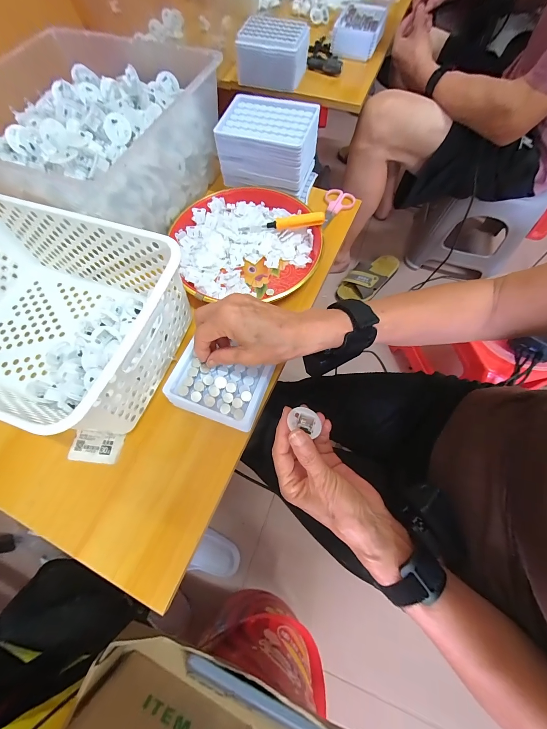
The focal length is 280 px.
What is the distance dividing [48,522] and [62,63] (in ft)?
2.182

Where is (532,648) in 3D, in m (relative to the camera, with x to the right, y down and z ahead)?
(0.211, 0.232, 0.227)

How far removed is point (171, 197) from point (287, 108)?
217 millimetres

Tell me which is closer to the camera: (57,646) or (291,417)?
(291,417)

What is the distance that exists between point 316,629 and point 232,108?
3.420 feet

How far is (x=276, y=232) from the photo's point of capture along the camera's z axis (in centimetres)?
41.6

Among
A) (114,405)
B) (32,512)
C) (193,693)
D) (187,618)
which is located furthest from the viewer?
(187,618)

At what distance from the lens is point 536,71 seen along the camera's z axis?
474 mm

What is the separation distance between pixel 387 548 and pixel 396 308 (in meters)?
0.214

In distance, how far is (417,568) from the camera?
0.736 feet

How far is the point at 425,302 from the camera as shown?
0.275m

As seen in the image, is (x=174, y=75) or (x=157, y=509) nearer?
(x=157, y=509)

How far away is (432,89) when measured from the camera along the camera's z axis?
22.96 inches

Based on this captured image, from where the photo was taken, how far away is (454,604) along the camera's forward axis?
0.736 ft

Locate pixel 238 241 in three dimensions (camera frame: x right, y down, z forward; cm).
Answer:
(-5.1, -18.3, 41.3)

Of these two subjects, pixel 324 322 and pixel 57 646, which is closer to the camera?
pixel 324 322

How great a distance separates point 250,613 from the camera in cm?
54.7

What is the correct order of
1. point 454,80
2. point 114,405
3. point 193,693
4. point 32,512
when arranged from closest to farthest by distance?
point 114,405 → point 32,512 → point 193,693 → point 454,80

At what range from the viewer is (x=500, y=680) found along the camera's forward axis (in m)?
0.204

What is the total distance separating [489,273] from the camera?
0.930m

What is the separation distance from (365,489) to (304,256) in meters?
0.317

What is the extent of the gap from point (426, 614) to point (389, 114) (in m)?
0.826

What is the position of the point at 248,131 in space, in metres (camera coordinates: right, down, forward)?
(-0.035, -0.329, 0.392)
